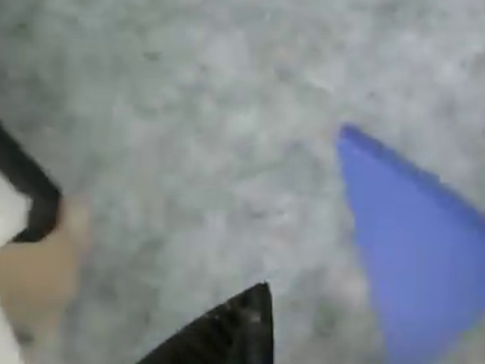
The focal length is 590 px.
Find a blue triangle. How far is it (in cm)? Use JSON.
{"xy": [441, 261], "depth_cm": 14.2}
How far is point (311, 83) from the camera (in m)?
0.130
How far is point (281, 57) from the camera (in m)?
0.129
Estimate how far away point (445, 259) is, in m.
0.142
